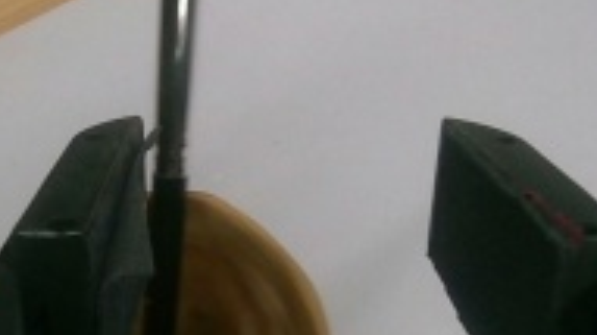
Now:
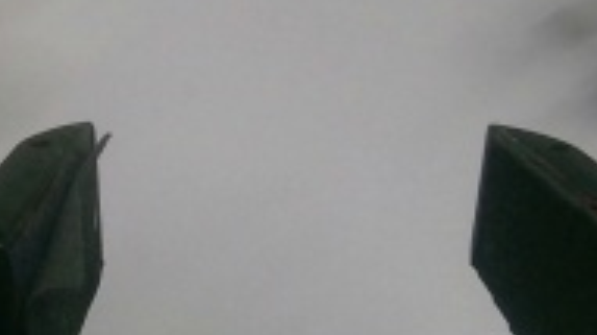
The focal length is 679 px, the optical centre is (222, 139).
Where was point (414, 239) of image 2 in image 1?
out of view
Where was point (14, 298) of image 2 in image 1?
on the gripper
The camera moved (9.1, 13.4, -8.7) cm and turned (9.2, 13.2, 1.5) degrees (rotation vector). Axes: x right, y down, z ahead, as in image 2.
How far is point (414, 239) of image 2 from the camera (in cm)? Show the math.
In image 1: out of view, so can't triangulate
Estimated depth ≈ 25.1 cm
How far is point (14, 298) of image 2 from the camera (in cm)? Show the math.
In image 1: it moves with the camera, so can't triangulate
Estimated depth ≈ 6.9 cm
